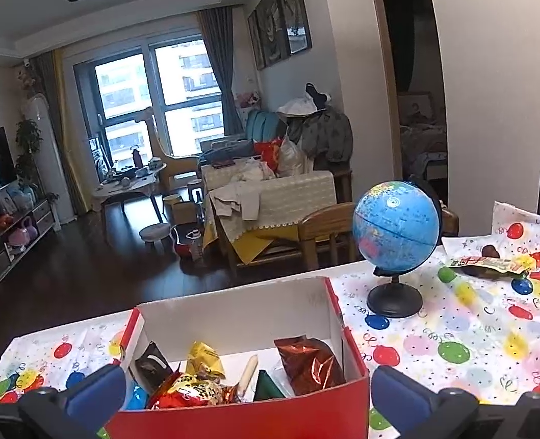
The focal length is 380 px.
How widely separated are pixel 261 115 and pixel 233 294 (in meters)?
3.642

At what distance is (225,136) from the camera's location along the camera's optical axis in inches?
195.37

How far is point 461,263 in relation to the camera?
66.7 cm

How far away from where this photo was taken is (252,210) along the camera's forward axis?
82.62 inches

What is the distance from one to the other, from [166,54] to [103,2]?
1.158m

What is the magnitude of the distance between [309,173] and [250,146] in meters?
0.939

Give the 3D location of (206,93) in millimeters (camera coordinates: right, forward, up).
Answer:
(-809, 4810, 1694)

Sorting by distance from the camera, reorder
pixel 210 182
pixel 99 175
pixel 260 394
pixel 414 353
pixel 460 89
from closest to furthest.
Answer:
pixel 260 394, pixel 414 353, pixel 460 89, pixel 210 182, pixel 99 175

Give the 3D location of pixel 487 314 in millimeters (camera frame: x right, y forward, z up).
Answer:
(344, 514, -135)

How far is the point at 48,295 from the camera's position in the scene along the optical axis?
251.3 centimetres

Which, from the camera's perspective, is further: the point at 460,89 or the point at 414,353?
the point at 460,89

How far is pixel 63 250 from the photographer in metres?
3.434

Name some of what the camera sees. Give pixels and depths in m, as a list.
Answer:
- small blue globe (397, 228): 0.515 m

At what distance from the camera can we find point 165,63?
4592 mm

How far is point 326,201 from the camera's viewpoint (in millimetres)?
2185

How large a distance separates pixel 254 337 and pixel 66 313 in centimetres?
219.5

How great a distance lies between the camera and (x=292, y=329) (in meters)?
0.540

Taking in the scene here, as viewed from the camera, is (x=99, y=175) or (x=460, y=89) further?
(x=99, y=175)
